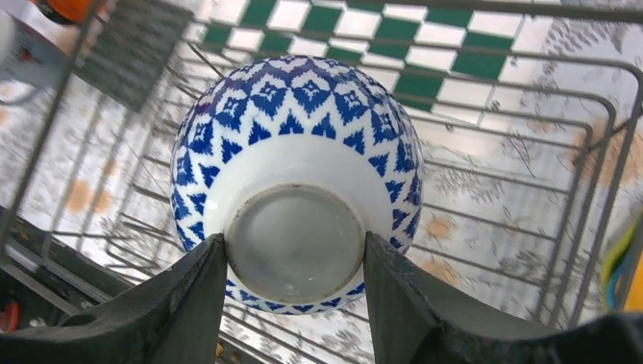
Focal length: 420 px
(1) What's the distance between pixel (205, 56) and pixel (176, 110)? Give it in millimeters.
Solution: 65 millimeters
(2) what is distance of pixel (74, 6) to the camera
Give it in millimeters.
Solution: 482 millimeters
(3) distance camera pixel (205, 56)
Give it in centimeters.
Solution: 43.5 centimeters
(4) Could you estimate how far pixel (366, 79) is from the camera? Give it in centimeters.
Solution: 16.6 centimeters
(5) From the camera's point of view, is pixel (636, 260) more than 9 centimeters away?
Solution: yes
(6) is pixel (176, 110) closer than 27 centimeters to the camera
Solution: no
